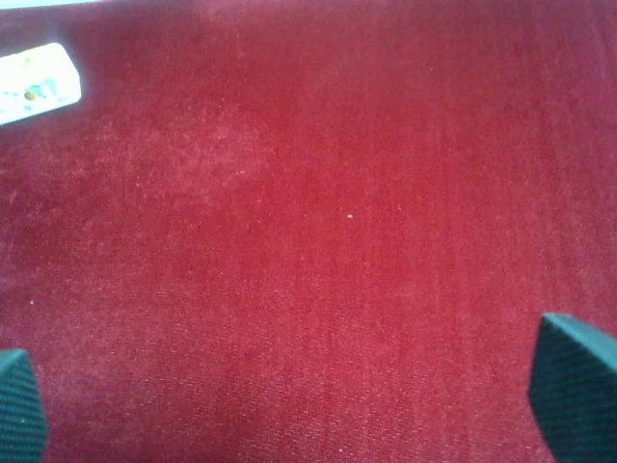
Can you tell how far the spot at (38, 84) is from the camera?
Answer:
That's 53.3 centimetres.
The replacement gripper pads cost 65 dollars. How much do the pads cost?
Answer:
65 dollars
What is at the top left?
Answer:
It is a white object with a rounded corner and a small colourful print, partly out of view.
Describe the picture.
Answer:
A close view of a red, fabric-like surface with a white printed item at the upper left and dark gripper tips at the lower corners.
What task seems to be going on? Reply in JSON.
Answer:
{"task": "unclear; possibly moving a gripper over a surface"}
From the camera, how far is point (312, 308)?
Answer:
Maybe 40.3 centimetres.
Distance from camera: which is greater, point (94, 185) or point (459, 444)?
Answer:
Point (94, 185) is the farther one.
